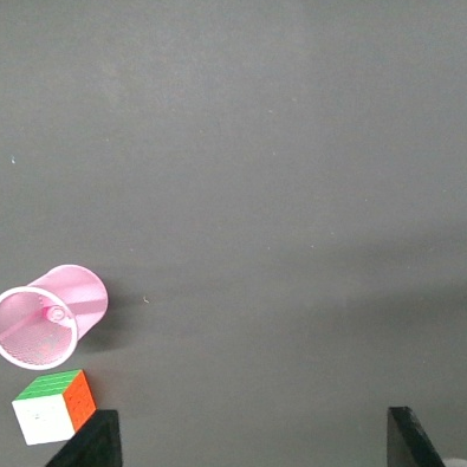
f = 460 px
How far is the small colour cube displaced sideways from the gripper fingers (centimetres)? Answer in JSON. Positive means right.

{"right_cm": -25.0}

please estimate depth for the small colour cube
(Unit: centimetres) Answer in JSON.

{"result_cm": 51.7}

